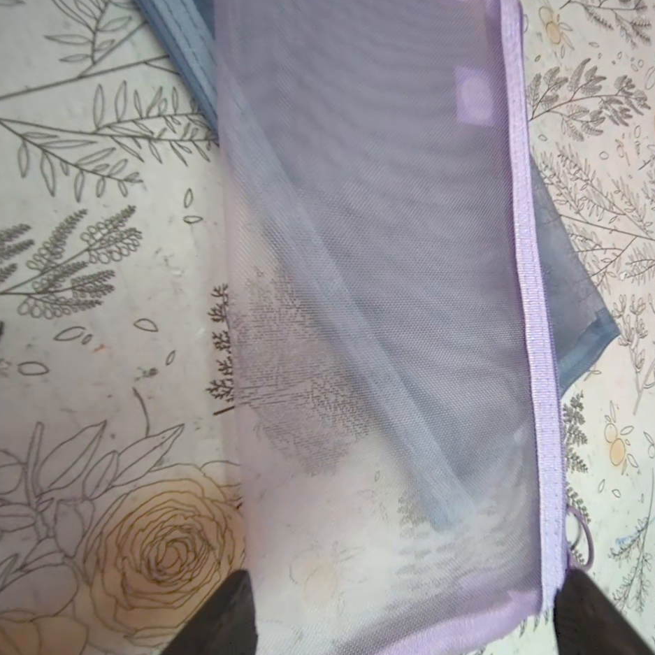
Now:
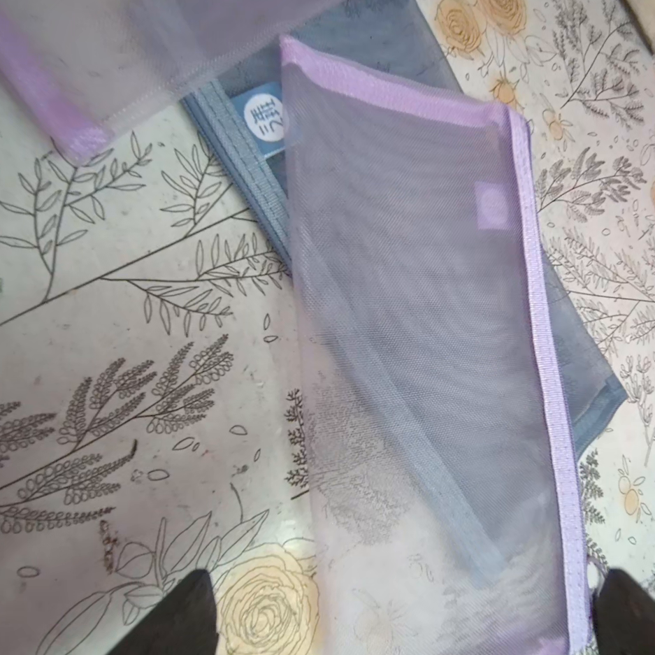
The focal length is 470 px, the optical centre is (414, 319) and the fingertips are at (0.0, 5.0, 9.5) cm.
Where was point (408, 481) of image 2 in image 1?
[362, 406]
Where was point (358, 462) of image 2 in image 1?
[301, 378]
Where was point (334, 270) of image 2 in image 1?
[276, 146]
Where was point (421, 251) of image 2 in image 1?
[388, 138]
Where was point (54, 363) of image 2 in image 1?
out of view
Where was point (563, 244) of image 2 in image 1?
[555, 161]
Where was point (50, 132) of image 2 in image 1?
out of view
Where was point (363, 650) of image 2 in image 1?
[299, 596]
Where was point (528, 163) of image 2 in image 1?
[518, 51]
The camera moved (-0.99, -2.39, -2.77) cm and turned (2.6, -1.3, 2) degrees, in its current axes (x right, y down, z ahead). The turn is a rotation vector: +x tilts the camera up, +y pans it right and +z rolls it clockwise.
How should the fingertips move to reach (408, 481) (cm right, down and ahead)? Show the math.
In image 1: (362, 406)
Lens distortion: small, but non-square pixels can throw off triangulation
Depth by eye ≈ 17.8 cm
Right of the camera ≈ -0.2 cm
Down from the camera ≈ 5.7 cm
Offset = (right, down, depth) − fingertips = (-0.2, 5.7, 17.8) − (0.0, 5.0, 9.5) = (-0.2, 0.7, 8.3) cm
Between the fingers? no
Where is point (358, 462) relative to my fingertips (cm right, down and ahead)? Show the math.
In image 1: (301, 378)
Lens distortion: small, but non-square pixels can throw off triangulation
Depth by eye ≈ 16.9 cm
Right of the camera ≈ -2.0 cm
Down from the camera ≈ 4.8 cm
Offset = (right, down, depth) − fingertips = (-2.0, 4.8, 16.9) − (0.0, 5.0, 9.5) = (-2.0, -0.2, 7.4) cm
Between the fingers? no
